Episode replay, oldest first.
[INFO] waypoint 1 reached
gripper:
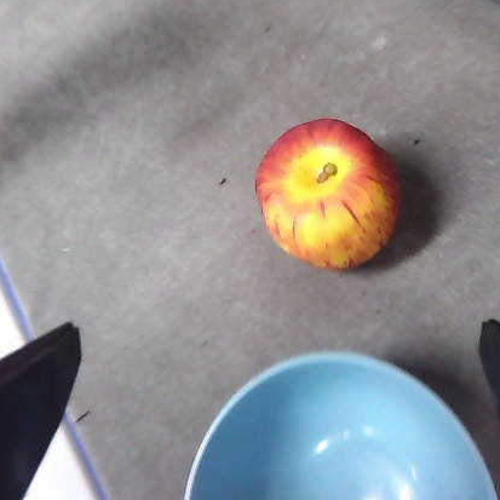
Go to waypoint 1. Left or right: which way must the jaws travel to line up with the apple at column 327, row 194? right
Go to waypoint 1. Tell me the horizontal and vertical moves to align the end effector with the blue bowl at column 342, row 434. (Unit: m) right by 0.029, down by 0.124
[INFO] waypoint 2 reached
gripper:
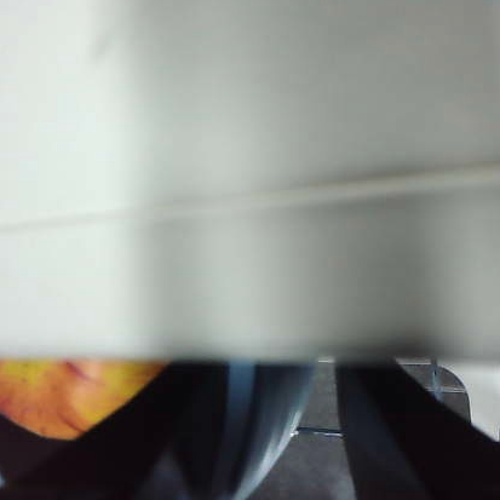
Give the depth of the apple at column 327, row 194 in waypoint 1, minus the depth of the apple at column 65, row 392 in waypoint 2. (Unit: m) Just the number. 0.135
